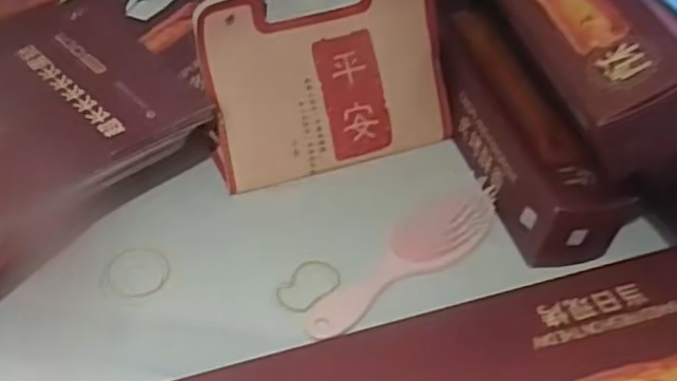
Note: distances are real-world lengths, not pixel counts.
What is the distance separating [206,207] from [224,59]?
0.370 feet

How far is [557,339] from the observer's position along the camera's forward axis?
1.647ft

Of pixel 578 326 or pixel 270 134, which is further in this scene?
pixel 270 134

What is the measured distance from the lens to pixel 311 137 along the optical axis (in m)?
0.603

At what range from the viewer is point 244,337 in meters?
0.489

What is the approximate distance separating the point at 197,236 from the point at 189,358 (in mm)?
106

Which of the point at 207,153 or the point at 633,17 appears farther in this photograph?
the point at 207,153

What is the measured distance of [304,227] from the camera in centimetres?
56.6

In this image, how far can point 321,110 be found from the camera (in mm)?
602

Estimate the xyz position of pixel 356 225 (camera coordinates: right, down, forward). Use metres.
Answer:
(0.013, 0.026, 0.571)

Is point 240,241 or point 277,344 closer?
point 277,344

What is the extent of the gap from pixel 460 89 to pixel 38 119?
0.348 m

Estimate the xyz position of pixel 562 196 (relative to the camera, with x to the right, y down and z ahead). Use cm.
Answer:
(14.8, 0.5, 53.0)

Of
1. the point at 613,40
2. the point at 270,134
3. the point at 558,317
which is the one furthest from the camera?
the point at 270,134

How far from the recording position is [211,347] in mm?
481

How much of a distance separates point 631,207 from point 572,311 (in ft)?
0.271

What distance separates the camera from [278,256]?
54.3cm

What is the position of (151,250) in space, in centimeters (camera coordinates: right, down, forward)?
(-13.7, 4.4, 53.8)

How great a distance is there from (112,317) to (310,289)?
138mm

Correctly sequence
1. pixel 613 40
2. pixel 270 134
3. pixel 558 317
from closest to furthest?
pixel 613 40
pixel 558 317
pixel 270 134

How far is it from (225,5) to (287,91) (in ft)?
0.262

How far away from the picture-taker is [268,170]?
0.595 m

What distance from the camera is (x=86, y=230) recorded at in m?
0.547
